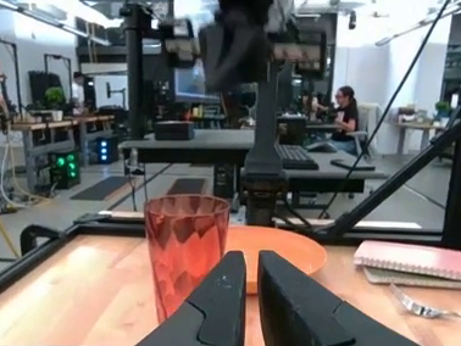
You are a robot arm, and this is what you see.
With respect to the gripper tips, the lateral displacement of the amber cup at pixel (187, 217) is 3.5cm left.
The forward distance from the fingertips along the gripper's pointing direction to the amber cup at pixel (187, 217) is 24.3cm.
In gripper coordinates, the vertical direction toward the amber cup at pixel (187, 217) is down.
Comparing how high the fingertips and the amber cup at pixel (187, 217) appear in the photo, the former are lower.
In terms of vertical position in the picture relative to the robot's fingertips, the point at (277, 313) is further down.
